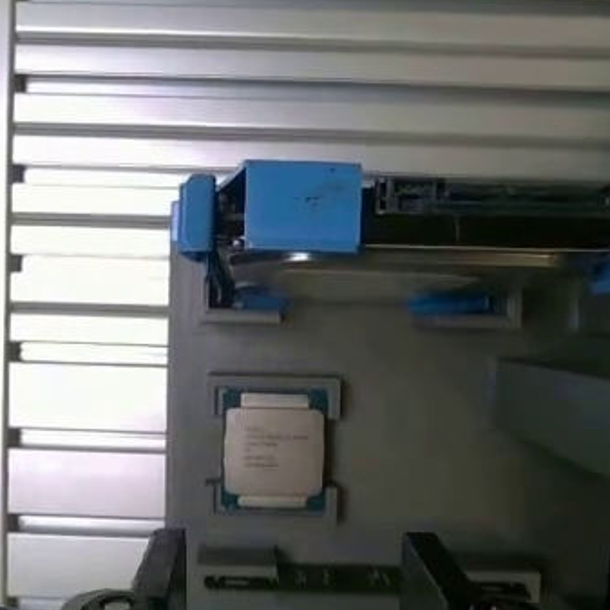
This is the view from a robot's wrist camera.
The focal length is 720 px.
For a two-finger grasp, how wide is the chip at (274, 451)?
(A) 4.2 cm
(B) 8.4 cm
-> A
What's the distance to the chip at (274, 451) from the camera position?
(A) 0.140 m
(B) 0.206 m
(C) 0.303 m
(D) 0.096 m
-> C
